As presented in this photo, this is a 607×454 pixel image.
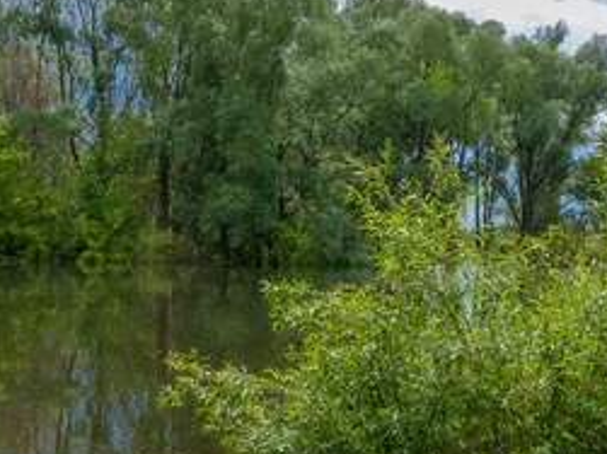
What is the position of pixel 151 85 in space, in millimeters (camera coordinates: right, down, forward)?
(-6453, -6004, 44465)

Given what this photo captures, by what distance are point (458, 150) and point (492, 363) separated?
39.8m

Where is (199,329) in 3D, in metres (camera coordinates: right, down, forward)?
(-2.11, 2.11, 21.08)

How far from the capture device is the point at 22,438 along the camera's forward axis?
37.3 feet

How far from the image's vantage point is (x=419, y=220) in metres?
8.37

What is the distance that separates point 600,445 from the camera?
7720mm

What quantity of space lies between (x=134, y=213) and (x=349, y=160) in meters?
34.9

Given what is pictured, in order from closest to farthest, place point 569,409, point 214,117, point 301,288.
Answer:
point 569,409 < point 301,288 < point 214,117

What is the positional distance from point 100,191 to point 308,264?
9.80 m

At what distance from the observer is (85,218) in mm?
42782

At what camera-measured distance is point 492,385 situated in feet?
25.1

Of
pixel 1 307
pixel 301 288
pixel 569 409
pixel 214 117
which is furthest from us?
pixel 214 117

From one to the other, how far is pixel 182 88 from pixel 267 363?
29.3 metres

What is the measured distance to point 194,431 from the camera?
11.7 metres

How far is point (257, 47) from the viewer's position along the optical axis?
3918 cm

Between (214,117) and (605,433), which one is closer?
(605,433)

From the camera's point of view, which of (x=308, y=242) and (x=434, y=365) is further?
(x=308, y=242)

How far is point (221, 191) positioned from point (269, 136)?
9.29ft

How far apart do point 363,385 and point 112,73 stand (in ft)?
133

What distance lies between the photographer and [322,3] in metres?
45.0

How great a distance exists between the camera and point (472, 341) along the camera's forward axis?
7823mm

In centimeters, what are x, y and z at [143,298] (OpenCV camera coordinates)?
(-431, 195, 2809)

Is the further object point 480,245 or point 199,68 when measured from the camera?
point 199,68
